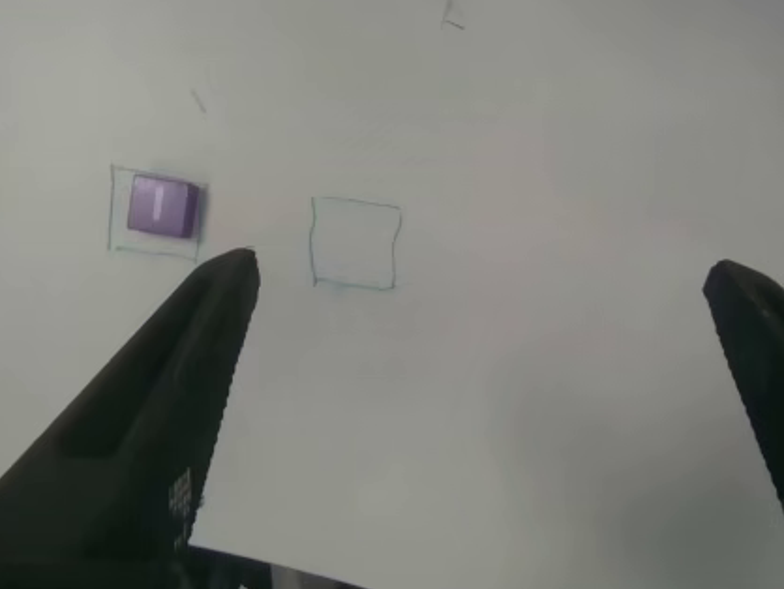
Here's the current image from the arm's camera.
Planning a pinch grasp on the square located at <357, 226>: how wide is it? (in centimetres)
4.7 centimetres
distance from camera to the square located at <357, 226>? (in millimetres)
343 millimetres
